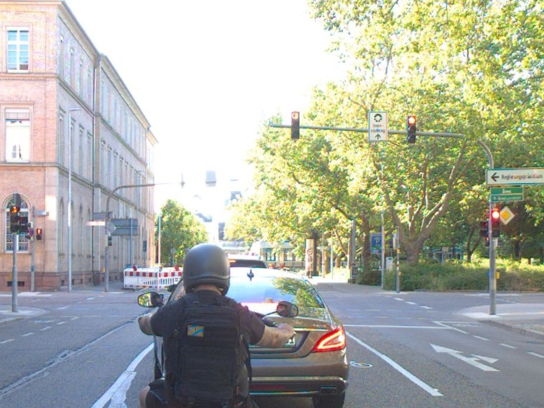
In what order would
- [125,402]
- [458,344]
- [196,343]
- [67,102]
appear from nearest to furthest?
[196,343] < [125,402] < [458,344] < [67,102]

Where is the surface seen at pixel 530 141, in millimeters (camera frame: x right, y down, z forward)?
(13273, -3051, 50874)

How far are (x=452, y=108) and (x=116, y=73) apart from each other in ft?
78.9

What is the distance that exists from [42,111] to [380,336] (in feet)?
103

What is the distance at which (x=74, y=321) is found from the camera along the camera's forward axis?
84.5ft

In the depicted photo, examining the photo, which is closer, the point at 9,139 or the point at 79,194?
the point at 9,139

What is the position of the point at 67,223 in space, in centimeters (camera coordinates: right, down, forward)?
(-1069, 96, 5107)

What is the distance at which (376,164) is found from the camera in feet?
182

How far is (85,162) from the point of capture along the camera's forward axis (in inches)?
2254

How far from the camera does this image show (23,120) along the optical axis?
4844cm

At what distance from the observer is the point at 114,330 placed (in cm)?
2244

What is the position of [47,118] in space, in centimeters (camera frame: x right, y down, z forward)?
(-1105, -399, 4823)

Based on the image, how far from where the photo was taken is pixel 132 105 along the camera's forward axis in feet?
256

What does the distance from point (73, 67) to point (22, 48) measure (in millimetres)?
5269

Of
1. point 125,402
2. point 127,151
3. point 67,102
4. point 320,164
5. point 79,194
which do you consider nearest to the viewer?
point 125,402

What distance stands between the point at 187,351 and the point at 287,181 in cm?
7282

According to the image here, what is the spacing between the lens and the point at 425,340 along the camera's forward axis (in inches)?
789

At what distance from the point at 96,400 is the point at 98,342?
8.22 meters

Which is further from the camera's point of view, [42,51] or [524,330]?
[42,51]

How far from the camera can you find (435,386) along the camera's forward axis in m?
12.2

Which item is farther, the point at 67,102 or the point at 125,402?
the point at 67,102

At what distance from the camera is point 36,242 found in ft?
157

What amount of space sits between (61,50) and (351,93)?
15.5 metres
